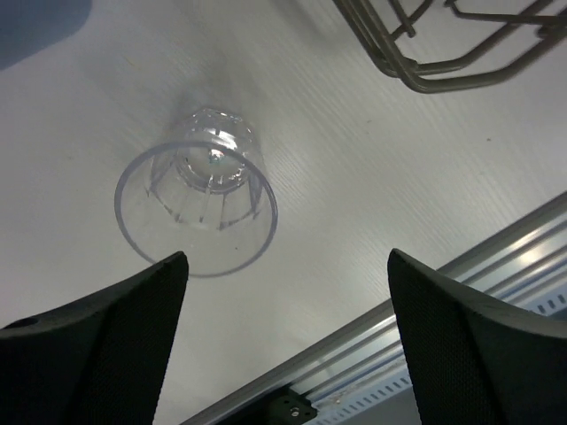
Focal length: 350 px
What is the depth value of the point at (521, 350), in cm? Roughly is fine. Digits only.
6

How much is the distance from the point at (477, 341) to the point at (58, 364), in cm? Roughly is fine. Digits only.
9

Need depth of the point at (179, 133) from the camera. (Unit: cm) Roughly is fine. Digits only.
24

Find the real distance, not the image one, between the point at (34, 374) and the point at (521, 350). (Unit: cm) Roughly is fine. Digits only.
9

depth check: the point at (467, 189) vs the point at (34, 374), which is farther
point at (467, 189)

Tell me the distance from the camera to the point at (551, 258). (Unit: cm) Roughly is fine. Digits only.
33

